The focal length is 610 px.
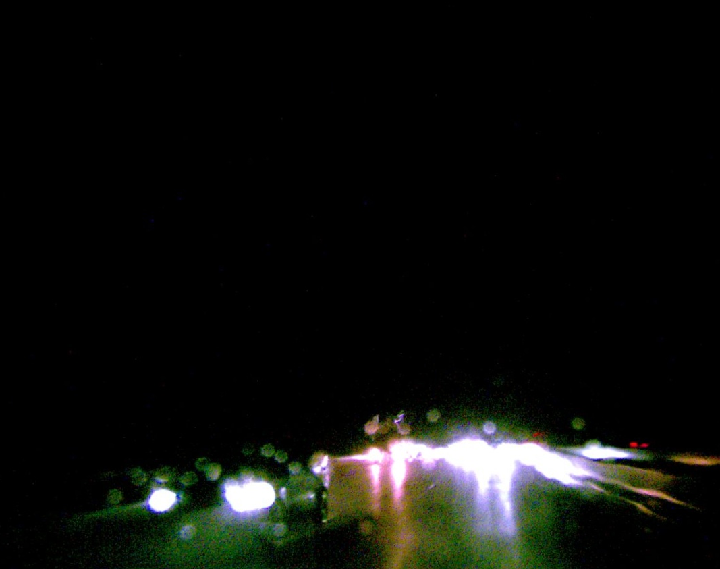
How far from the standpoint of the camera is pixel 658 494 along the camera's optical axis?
10143mm

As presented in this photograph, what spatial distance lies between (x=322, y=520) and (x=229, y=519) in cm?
294

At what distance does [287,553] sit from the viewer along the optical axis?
9.00m

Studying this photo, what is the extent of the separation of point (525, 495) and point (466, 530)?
262 inches

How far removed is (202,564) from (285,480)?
1.82m

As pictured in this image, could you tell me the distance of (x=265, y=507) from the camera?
8.79 meters

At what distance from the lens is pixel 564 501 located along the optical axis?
14242 mm

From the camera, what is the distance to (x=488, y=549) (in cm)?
850

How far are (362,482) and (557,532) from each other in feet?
50.7

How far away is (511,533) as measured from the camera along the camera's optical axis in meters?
9.64

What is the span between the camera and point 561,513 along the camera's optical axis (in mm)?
11946

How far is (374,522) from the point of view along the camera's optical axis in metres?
12.3

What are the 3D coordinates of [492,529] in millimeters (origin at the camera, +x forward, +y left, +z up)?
(10472, -2339, -4359)

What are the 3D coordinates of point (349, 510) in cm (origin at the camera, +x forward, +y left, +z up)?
(1466, 37, -542)

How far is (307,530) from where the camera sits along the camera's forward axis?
449 inches

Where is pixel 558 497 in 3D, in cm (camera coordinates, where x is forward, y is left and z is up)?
(1548, -531, -558)

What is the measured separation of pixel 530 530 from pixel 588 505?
13.9ft
